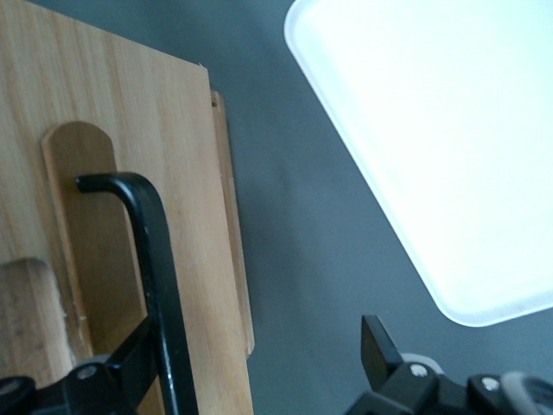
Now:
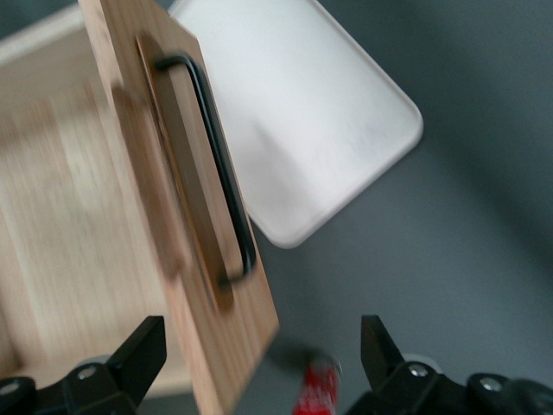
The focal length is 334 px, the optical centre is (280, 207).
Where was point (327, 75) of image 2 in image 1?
out of view
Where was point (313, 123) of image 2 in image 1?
out of view
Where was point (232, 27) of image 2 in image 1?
out of view
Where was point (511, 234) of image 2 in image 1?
out of view
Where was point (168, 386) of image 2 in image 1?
out of view
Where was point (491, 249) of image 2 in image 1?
out of view
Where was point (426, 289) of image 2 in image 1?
out of view
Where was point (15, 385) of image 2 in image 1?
on the gripper
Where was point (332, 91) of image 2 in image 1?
out of view
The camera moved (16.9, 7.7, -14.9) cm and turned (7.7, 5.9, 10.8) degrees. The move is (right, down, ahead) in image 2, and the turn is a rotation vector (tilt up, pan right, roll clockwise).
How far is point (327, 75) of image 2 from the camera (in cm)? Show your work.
Same point in image 1: out of view, so can't triangulate
Estimated depth ≈ 45.3 cm
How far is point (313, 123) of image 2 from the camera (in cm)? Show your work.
Same point in image 1: out of view, so can't triangulate
Estimated depth ≈ 46.7 cm
